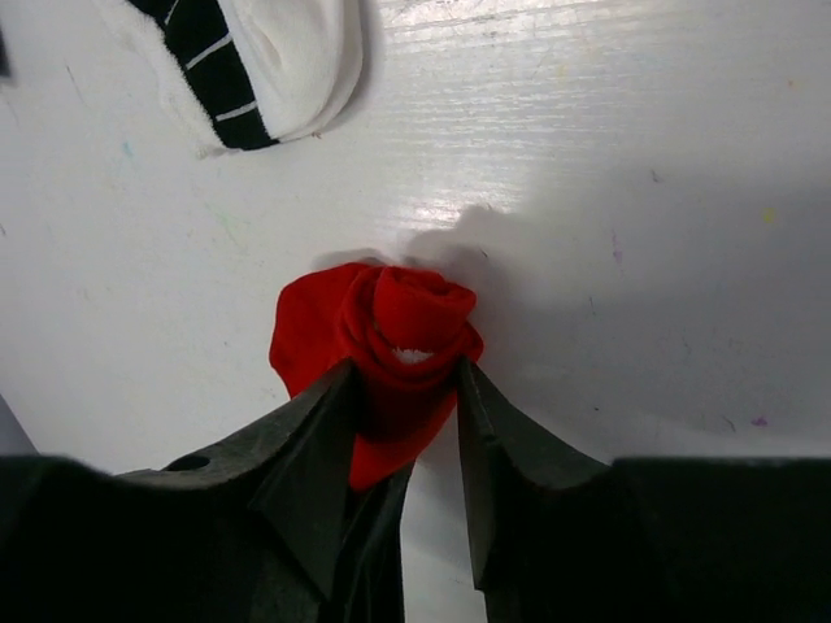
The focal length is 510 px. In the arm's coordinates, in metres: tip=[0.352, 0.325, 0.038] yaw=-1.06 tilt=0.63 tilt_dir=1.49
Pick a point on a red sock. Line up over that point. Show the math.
Red sock: at (394, 318)
Going straight down, the gripper lands at: (407, 372)
Error right in the image ≈ 0.001 m
Error up in the image ≈ 0.022 m
Image right, in the arm's axes = (cos(yaw), sin(yaw)) = (cos(-1.06), sin(-1.06)) = (0.489, -0.872)
Image up, in the arm's axes = (-sin(yaw), cos(yaw)) = (0.872, 0.489)
Move = error right × image right + error up × image up = 0.001 × (0.489, -0.872) + 0.022 × (0.872, 0.489) = (0.020, 0.010) m
New position = tip + move = (0.352, 0.325) + (0.020, 0.010) = (0.372, 0.335) m
Length of the move = √(0.020² + 0.010²) = 0.022 m
Lined up before the move (within 0.02 m)? 0.022 ≥ 0.02, so no
